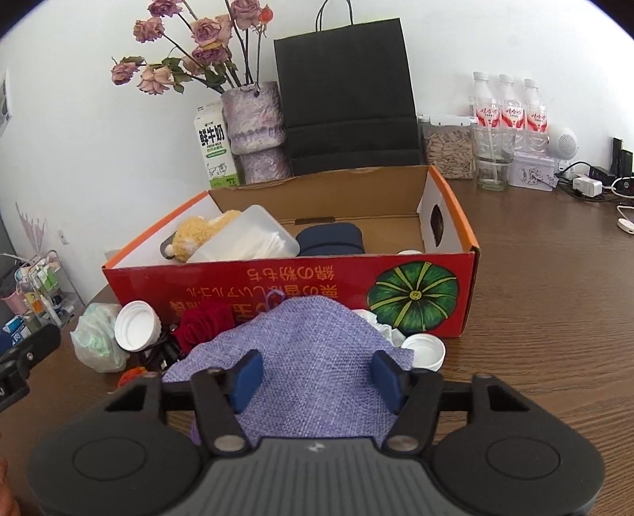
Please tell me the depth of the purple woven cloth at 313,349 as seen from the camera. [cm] Around 13.7 cm.
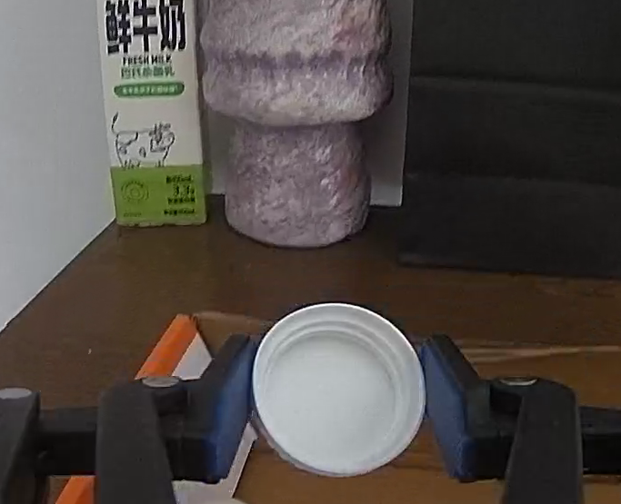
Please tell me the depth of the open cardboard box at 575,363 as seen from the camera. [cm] Around 25.6 cm.
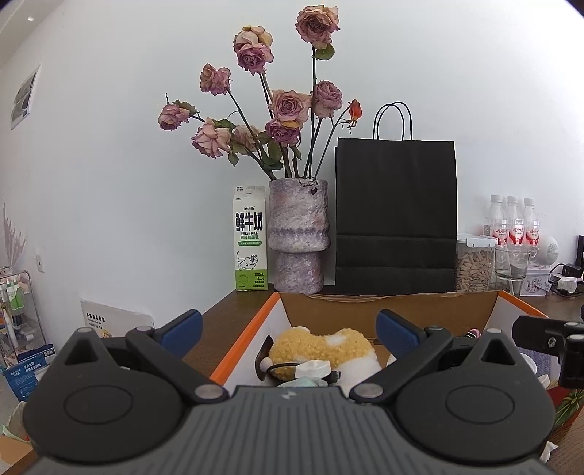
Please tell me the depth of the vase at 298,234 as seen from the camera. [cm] Around 54.4 cm.
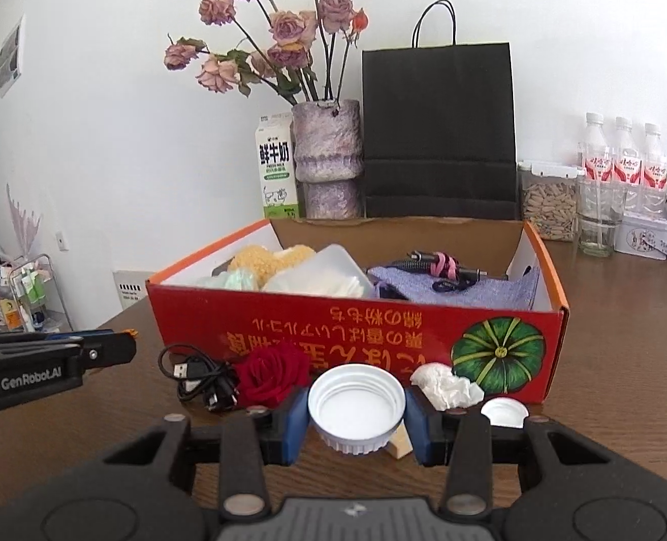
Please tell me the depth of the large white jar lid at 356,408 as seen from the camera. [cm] Around 13.8 cm.
